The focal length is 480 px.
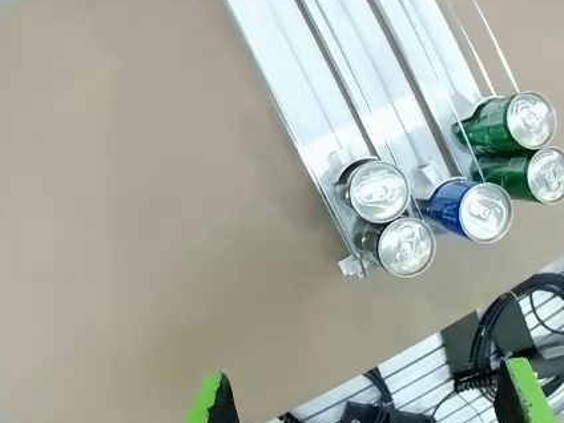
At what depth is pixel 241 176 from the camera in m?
0.512

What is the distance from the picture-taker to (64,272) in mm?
511

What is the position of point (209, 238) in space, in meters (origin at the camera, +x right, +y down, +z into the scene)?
(-0.079, 0.029, 0.516)

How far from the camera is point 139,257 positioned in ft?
1.686

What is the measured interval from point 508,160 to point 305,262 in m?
0.240

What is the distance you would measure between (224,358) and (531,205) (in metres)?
0.409

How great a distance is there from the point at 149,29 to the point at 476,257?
0.455 meters

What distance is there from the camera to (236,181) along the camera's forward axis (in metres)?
0.512

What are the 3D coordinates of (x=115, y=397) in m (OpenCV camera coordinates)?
(-0.205, 0.218, 0.526)

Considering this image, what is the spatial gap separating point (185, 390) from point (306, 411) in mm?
244

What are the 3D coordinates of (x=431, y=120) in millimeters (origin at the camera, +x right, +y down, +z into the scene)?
(165, -103, 512)

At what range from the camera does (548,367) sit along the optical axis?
65.0cm

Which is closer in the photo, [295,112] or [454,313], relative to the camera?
[295,112]

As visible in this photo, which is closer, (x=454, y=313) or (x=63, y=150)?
(x=63, y=150)

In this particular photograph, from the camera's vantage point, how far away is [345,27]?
499mm

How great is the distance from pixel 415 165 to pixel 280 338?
0.803ft

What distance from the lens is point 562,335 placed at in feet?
2.277

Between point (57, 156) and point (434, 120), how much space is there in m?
0.421

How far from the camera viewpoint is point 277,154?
51.2 centimetres

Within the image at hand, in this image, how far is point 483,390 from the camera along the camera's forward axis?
68.2 centimetres
